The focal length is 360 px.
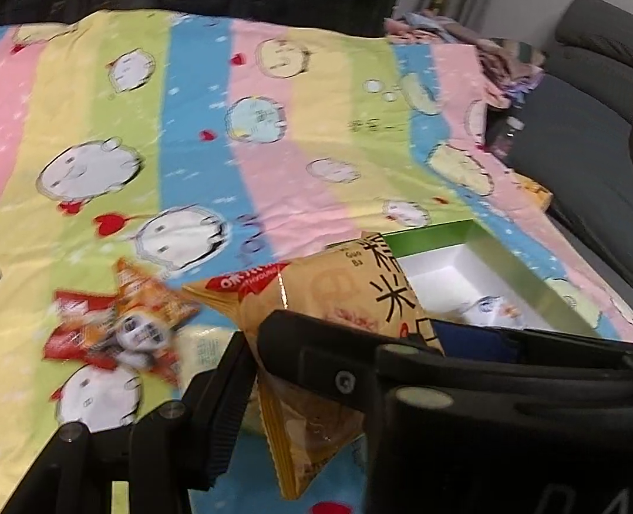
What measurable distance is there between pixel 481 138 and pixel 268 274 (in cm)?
82.6

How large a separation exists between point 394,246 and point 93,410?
0.962 feet

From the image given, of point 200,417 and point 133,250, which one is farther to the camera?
point 133,250

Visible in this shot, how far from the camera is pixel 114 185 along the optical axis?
16.19 inches

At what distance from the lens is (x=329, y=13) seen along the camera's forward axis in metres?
1.24

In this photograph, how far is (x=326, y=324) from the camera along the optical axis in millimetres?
83

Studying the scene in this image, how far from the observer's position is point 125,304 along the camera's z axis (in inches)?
9.25

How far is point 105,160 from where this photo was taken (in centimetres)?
44.7

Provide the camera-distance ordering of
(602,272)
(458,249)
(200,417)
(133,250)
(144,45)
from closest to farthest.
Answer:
(200,417), (133,250), (458,249), (144,45), (602,272)

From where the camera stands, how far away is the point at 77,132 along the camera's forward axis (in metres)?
0.45

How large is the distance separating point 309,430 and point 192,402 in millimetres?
36

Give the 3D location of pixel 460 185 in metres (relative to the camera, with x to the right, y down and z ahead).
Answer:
(0.277, -0.138, 0.650)

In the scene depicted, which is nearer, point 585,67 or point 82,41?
point 82,41

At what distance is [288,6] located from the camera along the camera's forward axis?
113.0 cm

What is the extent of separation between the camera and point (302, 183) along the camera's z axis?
498mm

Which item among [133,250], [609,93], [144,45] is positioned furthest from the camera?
[609,93]

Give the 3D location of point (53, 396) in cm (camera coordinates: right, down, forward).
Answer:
(-19.8, 10.5, 20.1)

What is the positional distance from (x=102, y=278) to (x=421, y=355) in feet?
1.06

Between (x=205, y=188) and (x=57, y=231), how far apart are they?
7.80 inches

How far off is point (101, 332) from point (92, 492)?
222 millimetres

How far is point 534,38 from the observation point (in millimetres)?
987

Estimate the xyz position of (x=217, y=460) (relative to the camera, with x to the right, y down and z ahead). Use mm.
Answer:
(-22, 45, 69)

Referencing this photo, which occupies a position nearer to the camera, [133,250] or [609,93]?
[133,250]
